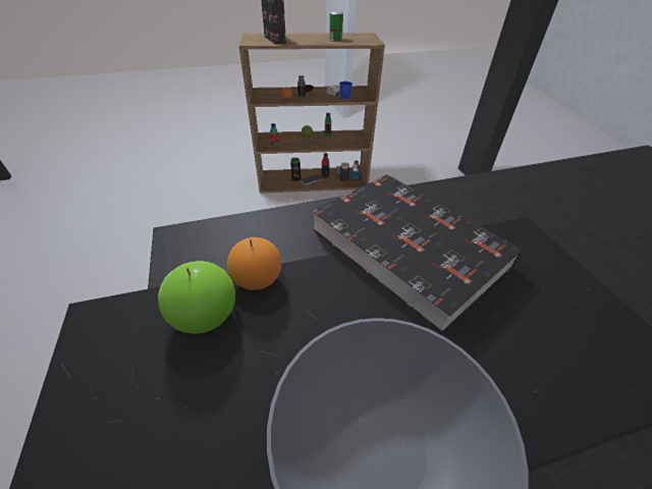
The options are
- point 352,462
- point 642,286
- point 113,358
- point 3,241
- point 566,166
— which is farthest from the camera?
point 3,241

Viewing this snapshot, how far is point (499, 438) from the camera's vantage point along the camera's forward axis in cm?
27.7

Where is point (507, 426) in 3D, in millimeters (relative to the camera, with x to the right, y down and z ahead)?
(145, 145, 272)

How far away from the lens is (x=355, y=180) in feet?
7.534

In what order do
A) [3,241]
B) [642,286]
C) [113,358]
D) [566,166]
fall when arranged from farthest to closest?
[3,241] → [566,166] → [642,286] → [113,358]

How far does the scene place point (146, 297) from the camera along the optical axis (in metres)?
0.433

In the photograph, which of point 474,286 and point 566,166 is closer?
point 474,286

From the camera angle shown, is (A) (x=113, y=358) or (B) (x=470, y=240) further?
(B) (x=470, y=240)

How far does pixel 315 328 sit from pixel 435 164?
2358 mm

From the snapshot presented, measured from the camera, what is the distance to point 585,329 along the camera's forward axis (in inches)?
16.13

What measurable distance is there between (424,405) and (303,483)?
0.133 m

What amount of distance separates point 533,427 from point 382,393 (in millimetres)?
145

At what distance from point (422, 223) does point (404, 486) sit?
1.056 feet

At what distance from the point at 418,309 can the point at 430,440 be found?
148 mm

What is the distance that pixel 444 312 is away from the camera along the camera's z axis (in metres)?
0.384

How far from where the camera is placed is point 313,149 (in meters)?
2.042

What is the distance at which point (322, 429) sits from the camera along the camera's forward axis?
1.035ft

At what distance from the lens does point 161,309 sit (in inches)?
14.25

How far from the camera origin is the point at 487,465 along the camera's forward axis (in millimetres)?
276

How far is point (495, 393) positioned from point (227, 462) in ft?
0.786

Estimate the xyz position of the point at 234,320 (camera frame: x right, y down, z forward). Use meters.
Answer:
(-0.110, 0.091, 0.411)

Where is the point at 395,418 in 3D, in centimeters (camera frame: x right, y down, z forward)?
(6.7, 16.7, 32.9)

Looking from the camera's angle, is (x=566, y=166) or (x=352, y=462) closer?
(x=352, y=462)
